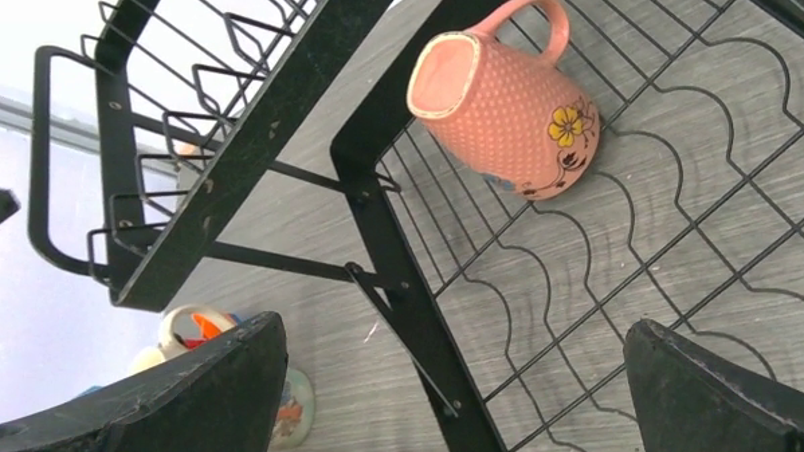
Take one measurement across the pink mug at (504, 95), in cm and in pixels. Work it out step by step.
Real span ≈ 11.1 cm
Edge pixels: (471, 27), (553, 194)
Apparent span = √((553 - 471)² + (194 - 27)²) = 186 px
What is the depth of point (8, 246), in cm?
73.6
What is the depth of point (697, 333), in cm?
30.5
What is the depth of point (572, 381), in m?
0.350
